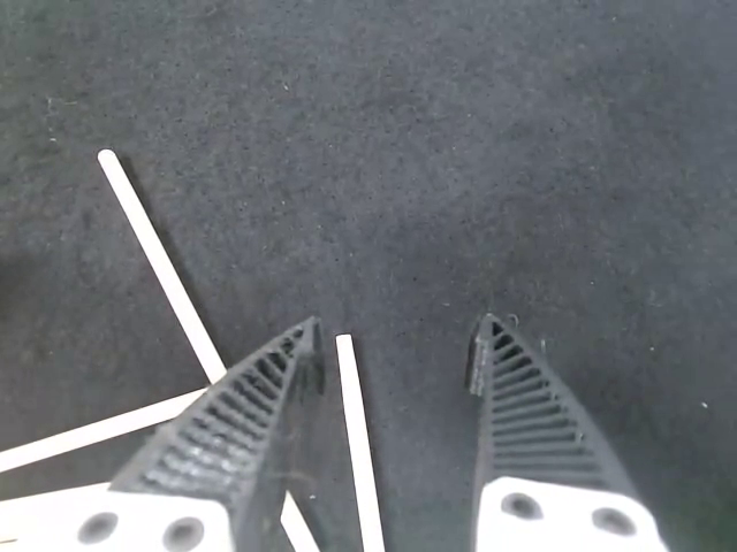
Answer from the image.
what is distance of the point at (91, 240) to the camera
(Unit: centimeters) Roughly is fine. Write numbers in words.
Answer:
Nineteen centimetres
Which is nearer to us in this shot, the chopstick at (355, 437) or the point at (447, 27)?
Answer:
The chopstick at (355, 437)
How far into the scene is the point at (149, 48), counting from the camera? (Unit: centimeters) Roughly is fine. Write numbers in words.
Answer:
Twenty centimetres
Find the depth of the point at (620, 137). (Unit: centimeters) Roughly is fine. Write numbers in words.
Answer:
Seventeen centimetres
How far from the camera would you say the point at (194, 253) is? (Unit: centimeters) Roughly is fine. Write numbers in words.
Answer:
Eighteen centimetres
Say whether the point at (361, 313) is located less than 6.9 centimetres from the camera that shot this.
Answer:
No
